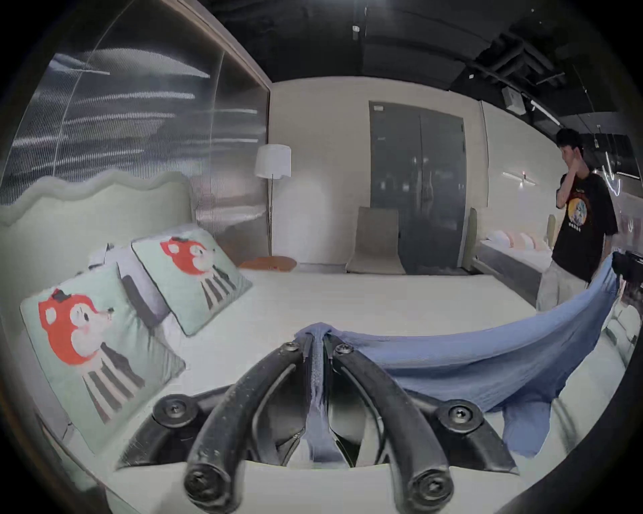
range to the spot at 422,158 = 2.095 m
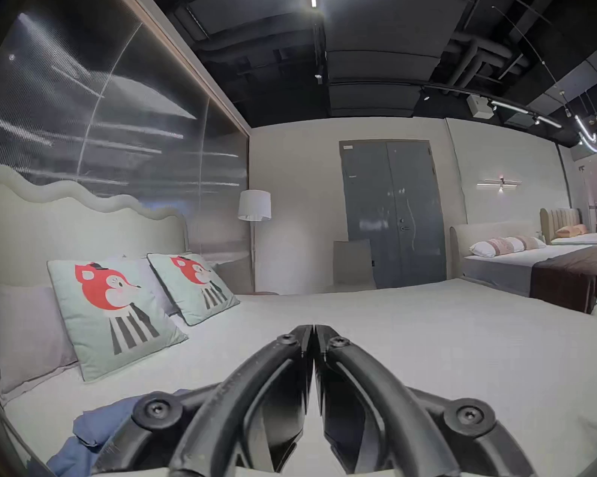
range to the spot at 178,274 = 0.911 m
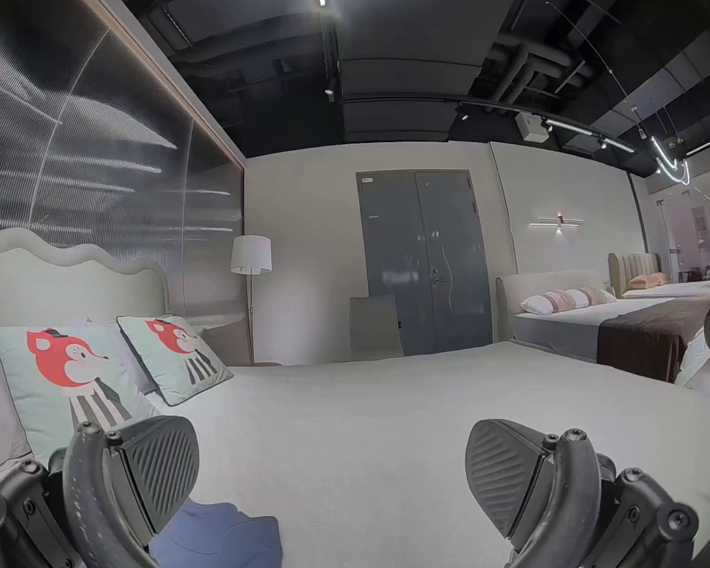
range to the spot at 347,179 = 2.986 m
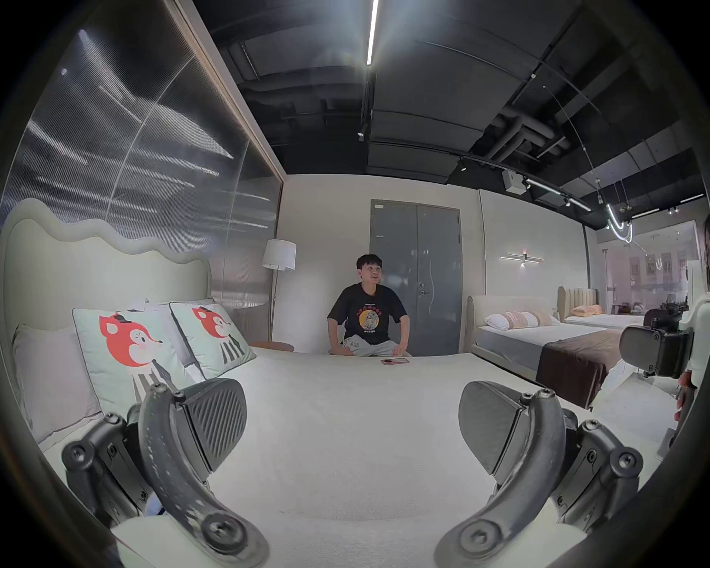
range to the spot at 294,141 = 2.998 m
